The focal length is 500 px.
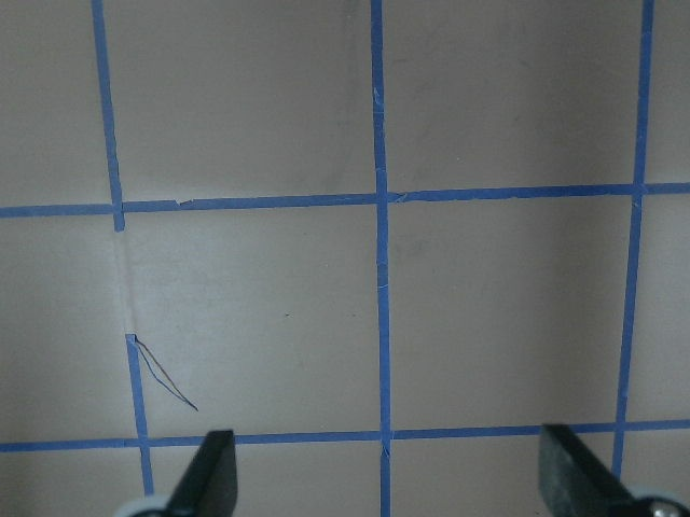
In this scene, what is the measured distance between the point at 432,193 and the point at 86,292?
34.3 centimetres

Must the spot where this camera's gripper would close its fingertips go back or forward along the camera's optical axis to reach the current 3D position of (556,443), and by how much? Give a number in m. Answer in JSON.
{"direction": "back", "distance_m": 0.027}

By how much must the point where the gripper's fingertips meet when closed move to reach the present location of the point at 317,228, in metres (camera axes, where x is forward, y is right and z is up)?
(0.311, -0.040, 0.086)

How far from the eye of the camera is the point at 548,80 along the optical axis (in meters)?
0.45

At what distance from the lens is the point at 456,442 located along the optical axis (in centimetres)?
51.2

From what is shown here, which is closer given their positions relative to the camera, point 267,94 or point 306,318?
point 267,94

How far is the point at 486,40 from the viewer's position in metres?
0.44

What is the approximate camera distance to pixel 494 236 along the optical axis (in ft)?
1.55

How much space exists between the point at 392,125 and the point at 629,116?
0.21m

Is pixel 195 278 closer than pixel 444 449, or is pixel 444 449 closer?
pixel 195 278

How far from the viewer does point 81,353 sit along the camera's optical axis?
49.3cm

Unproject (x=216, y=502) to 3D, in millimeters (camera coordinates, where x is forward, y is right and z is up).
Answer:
(124, -32, -61)

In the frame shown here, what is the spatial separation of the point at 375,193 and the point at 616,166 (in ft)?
0.73

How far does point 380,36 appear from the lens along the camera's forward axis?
1.445 ft

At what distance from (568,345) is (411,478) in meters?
0.21

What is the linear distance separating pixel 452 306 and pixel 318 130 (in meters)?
0.21

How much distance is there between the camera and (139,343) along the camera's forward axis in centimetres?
49.2

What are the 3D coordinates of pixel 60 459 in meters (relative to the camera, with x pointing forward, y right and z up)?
(0.514, -0.295, -0.207)

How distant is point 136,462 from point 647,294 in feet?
1.76

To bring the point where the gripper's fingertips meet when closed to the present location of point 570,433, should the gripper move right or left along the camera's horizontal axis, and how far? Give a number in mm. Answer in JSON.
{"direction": "right", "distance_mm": 49}

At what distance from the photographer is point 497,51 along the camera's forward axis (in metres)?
0.44

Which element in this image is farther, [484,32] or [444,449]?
[444,449]

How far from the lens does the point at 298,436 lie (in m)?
0.51

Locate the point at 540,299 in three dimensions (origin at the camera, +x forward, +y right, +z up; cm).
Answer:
(48.5, 18.7, -4.0)

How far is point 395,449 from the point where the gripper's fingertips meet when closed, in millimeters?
381
